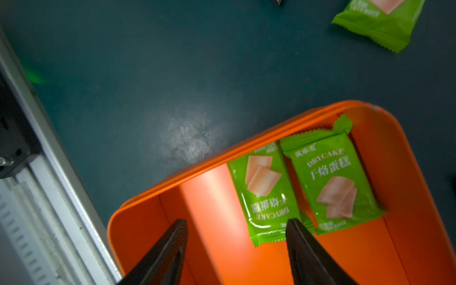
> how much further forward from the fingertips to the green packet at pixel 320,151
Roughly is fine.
0.04 meters
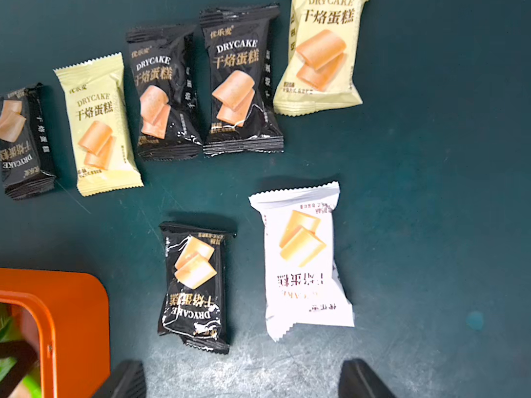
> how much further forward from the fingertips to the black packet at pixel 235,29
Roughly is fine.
0.18 meters
